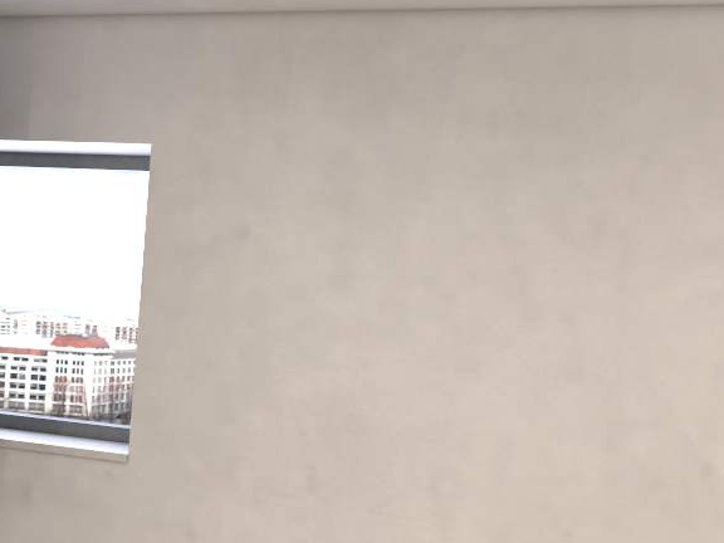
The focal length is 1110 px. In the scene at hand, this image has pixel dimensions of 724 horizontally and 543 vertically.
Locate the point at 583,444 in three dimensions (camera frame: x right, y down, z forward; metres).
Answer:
(0.89, 0.69, 4.46)

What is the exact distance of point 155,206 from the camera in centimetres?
506

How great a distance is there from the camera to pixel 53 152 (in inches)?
221

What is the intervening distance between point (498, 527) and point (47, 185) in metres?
2.89

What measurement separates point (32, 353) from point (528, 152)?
9.06 ft

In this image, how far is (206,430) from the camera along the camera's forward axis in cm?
492

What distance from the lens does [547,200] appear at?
180 inches

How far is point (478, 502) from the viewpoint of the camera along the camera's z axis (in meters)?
4.56

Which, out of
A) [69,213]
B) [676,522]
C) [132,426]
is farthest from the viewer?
[69,213]

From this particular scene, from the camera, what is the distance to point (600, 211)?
14.8 feet

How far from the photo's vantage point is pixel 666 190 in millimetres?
4438

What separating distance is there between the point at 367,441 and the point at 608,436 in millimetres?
996

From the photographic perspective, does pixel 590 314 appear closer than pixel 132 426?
Yes

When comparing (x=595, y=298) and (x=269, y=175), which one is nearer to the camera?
(x=595, y=298)

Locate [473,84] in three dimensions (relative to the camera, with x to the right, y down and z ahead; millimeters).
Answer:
(457, -767, 4686)

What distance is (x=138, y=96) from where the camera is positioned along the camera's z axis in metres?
5.12

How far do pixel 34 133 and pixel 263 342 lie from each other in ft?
5.00

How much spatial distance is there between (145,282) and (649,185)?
223cm

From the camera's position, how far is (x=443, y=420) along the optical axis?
4.62 m

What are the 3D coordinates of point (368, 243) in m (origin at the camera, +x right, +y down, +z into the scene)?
(0.03, -0.12, 4.76)

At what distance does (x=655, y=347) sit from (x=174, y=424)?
2107 mm

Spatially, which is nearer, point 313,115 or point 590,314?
point 590,314

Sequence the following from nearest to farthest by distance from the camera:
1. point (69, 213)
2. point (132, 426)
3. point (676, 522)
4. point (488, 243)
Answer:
point (676, 522), point (488, 243), point (132, 426), point (69, 213)
